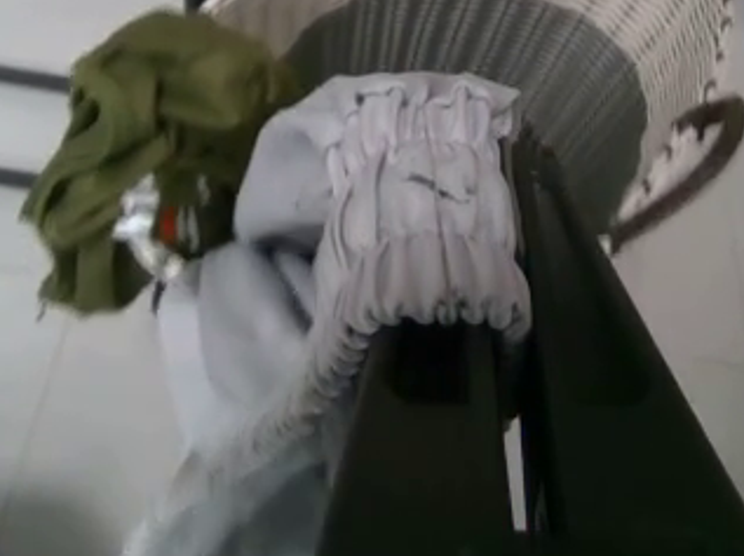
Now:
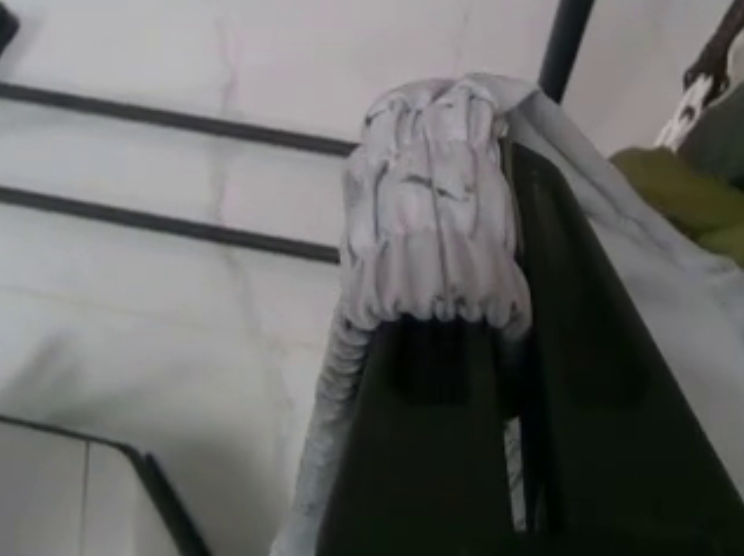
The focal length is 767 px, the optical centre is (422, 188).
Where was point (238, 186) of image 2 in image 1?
out of view
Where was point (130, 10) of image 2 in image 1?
out of view
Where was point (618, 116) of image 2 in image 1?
hidden
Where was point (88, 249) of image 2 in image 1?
out of view
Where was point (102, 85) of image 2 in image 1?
out of view
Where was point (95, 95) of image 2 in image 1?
out of view
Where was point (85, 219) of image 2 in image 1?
out of view
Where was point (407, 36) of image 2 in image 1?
out of view
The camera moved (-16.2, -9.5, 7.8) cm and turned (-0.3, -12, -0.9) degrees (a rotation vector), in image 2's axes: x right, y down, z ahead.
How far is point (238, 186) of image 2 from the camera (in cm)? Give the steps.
Same point in image 1: out of view, so can't triangulate
Depth ≈ 91.5 cm
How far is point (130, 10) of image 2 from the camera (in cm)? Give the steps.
Same point in image 1: out of view, so can't triangulate
Depth ≈ 105.1 cm
